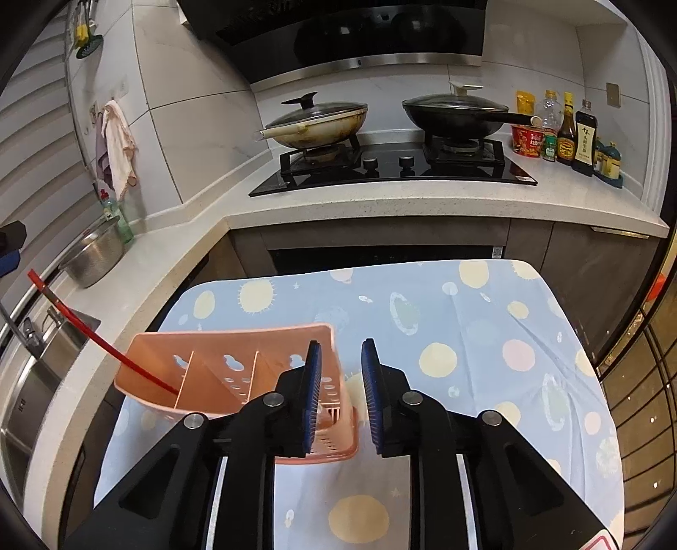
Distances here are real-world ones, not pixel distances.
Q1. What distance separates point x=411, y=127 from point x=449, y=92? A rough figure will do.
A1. In the real scene, point x=411, y=127 and point x=449, y=92 are separated by 22 cm, point to point.

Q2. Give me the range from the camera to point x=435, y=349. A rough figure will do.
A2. From where the picture was taken, point x=435, y=349 is about 30 cm away.

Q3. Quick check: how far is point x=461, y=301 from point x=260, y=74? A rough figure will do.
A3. The 3D distance between point x=461, y=301 and point x=260, y=74 comes to 104 cm.

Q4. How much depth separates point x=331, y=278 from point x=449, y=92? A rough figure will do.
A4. The camera's distance to point x=449, y=92 is greater than its distance to point x=331, y=278 by 34 cm.

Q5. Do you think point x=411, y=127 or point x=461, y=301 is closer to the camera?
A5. In this photo, of point x=411, y=127 and point x=461, y=301, the one closer to the camera is point x=461, y=301.

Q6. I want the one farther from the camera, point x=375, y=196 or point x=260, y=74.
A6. Comparing point x=260, y=74 and point x=375, y=196, the more distant object is point x=260, y=74.

